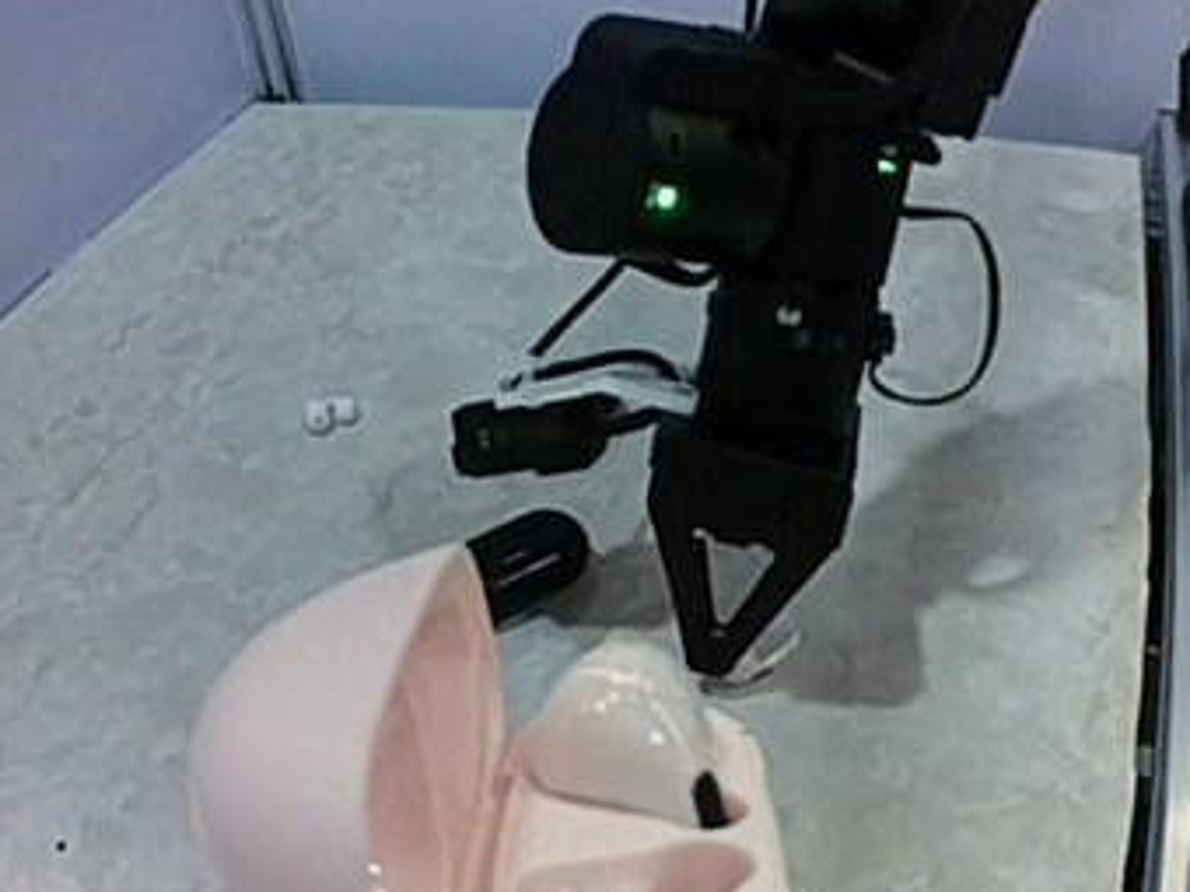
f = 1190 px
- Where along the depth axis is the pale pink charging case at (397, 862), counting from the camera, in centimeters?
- roughly 6.6 centimeters
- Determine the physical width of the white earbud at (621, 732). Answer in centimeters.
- roughly 1.3 centimeters
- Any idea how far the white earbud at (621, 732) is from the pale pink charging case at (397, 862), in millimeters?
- roughly 23 millimeters
